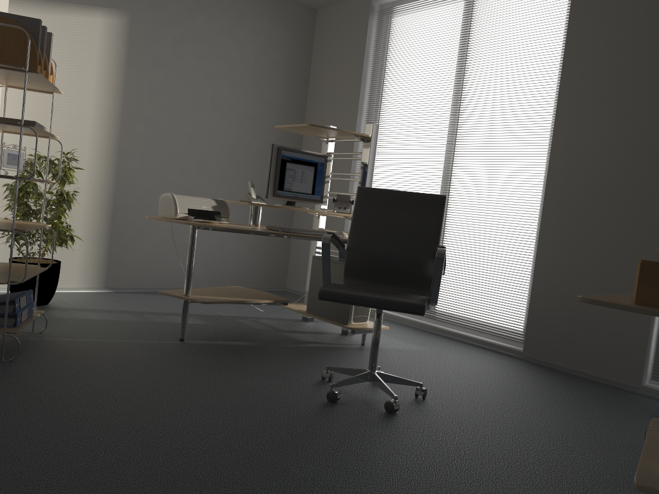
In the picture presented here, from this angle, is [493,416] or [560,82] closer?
[493,416]

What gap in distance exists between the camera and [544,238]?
158 inches

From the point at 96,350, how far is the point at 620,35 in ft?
12.3

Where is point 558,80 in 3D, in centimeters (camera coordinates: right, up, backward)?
(163, 118, -405)

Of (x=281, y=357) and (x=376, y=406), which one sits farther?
(x=281, y=357)

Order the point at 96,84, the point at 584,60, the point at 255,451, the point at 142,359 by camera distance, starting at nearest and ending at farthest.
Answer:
the point at 255,451, the point at 142,359, the point at 584,60, the point at 96,84

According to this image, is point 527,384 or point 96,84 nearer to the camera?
point 527,384

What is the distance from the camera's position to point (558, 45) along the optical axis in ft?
13.4

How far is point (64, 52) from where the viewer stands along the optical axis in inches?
174

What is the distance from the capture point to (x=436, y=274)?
2.63 m

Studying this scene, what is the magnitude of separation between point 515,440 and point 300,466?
1.03m

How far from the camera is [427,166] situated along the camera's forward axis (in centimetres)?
505

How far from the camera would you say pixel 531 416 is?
2.81m

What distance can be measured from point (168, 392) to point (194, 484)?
2.80ft

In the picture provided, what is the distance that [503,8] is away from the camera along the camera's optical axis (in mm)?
4450

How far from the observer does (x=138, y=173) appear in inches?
194

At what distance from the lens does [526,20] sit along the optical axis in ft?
14.1

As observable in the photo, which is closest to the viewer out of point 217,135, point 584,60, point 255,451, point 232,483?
point 232,483

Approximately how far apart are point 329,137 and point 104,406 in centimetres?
271

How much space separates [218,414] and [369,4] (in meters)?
4.37

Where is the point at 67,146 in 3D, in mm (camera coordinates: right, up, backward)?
(-2081, 799, -4528)

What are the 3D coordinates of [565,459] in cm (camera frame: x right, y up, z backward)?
(95, -86, -231)

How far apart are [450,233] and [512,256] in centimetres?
61
